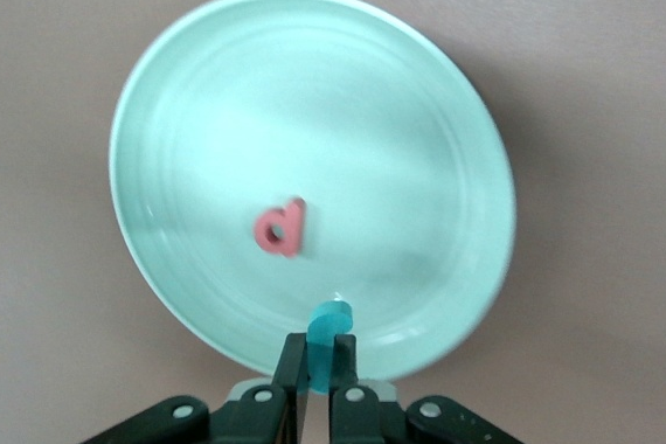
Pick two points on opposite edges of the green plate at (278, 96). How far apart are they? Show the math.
Actual size: about 18.9 cm
Opposite edges: (110, 173), (512, 190)
Size in the image = sqrt((512 - 110)^2 + (190 - 173)^2) = 402 px
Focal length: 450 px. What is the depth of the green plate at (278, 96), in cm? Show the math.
Depth = focal length * actual size / size in the image = 450 * 18.9 / 402 = 21.2 cm
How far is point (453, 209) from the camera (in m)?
0.211
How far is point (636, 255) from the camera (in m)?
0.209
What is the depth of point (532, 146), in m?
0.204
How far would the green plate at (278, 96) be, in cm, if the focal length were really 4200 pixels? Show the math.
Depth = focal length * actual size / size in the image = 4200 * 18.9 / 402 = 197.5 cm
